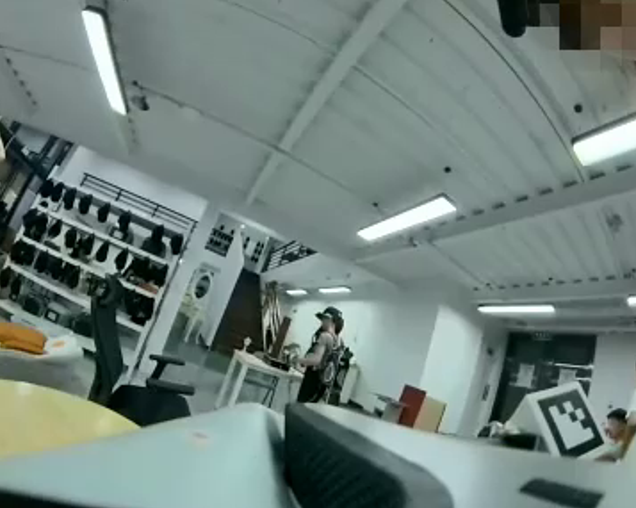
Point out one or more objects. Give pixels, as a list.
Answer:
- fabric (56, 487)

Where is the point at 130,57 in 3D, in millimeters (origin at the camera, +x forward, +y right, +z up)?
(1839, -1634, 1890)

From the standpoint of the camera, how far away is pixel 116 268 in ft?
8.295

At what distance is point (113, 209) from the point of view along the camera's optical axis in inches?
103.21

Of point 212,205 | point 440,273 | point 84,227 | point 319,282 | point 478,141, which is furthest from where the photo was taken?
point 319,282

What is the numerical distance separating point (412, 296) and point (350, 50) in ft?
13.597

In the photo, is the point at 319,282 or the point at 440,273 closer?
the point at 440,273

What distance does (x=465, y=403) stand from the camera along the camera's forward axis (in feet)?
14.144

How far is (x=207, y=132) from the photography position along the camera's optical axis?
109.33 inches

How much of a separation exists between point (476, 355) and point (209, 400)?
15.173 ft

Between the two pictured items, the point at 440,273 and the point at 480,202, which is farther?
the point at 440,273

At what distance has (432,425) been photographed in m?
3.643

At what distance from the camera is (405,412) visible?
3.692 m

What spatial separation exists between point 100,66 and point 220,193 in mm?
2383

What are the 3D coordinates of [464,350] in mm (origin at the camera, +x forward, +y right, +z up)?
(4412, 2622, -1636)

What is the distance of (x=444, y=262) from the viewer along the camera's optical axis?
4032mm

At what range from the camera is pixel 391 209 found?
322.6 cm

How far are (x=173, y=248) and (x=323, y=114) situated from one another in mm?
2188
